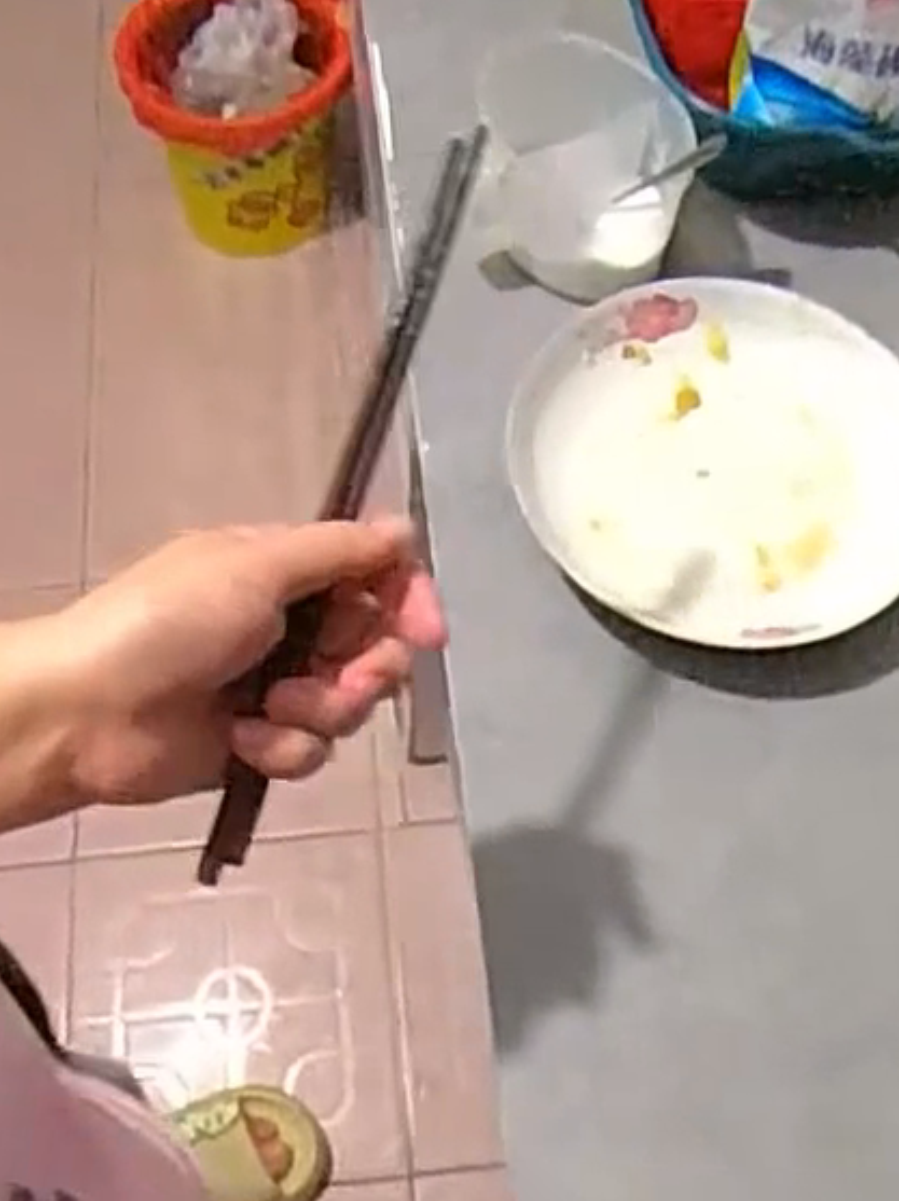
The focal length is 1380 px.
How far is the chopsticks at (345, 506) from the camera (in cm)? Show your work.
Edge pixels: (462, 133), (205, 884)
Actual span ≈ 25.2 cm
Span in pixels = √((462 - 205)² + (884 - 133)²) = 794 px
Distance from the camera = focal length · actual span / span in pixels = 1380 · 25.2 / 794 = 43.8 cm
